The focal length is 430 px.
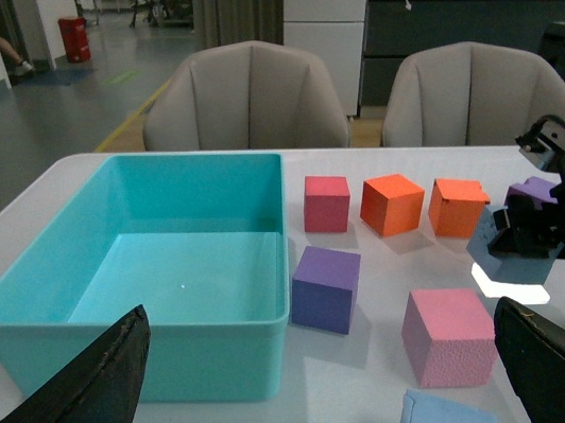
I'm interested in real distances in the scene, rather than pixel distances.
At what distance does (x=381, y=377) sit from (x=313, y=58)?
83.4 cm

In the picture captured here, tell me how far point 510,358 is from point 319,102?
0.94 m

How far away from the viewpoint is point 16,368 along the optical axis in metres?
0.32

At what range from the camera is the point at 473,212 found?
550 millimetres

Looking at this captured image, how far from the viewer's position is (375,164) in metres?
0.80

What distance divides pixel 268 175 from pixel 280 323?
1.014ft

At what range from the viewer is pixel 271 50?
1033 millimetres

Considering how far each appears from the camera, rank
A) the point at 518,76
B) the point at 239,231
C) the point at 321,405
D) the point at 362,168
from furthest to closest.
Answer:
the point at 518,76
the point at 362,168
the point at 239,231
the point at 321,405

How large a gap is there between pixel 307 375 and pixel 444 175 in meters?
0.50

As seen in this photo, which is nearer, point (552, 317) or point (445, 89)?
point (552, 317)

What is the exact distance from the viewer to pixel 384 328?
43.4 centimetres

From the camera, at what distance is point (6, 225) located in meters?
0.61

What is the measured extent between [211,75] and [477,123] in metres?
0.65

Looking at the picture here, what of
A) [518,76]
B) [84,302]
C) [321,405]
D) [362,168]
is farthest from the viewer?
[518,76]

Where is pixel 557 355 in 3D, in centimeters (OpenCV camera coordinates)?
(5.1, 2.7, 8.0)

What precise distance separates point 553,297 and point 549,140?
0.667 feet

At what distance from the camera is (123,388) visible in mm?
84

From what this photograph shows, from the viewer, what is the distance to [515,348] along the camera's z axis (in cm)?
9.2

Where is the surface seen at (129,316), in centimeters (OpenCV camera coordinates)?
(-3.4, 2.3, 9.2)

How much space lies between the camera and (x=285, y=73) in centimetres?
102.7

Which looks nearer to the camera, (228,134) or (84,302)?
(84,302)

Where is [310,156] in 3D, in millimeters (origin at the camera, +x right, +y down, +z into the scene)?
(55, -108, 832)

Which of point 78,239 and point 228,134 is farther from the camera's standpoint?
point 228,134
